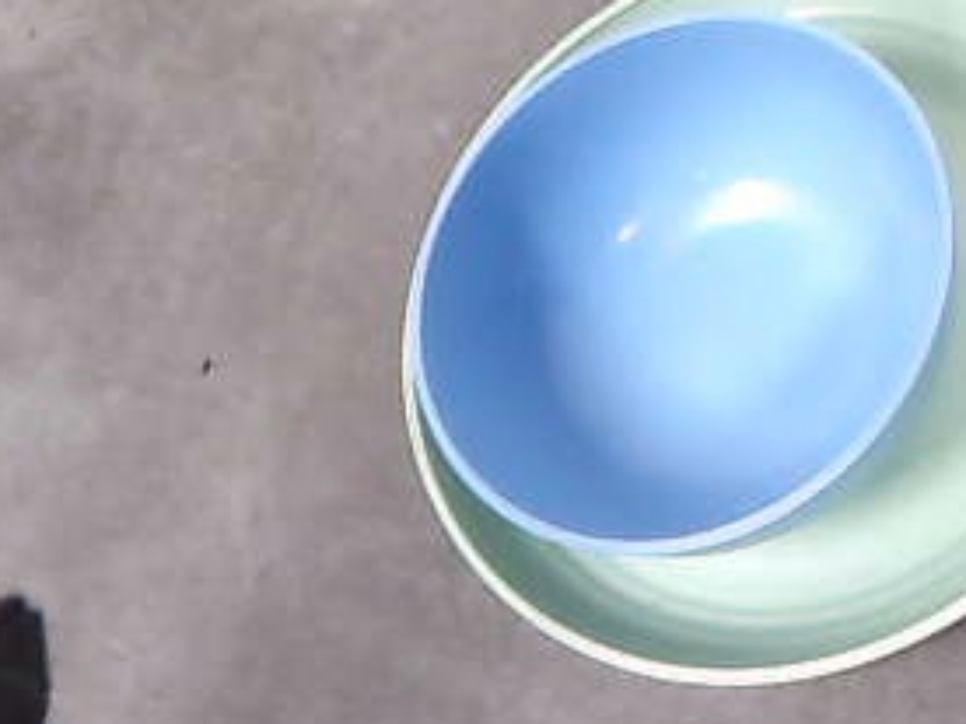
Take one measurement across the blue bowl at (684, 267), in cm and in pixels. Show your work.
Real span ≈ 13.2 cm
Opposite edges: (680, 22), (680, 550)
Span in pixels = 550 - 22 = 528 px
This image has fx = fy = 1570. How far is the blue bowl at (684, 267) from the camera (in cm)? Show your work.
Distance = focal length · real span / span in pixels = 1570 · 13.2 / 528 = 39.2 cm
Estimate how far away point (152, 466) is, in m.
0.48
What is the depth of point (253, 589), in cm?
44.5
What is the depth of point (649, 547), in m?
0.35
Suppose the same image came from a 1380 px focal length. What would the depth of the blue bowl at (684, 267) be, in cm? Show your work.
Distance = focal length · real span / span in pixels = 1380 · 13.2 / 528 = 34.5 cm
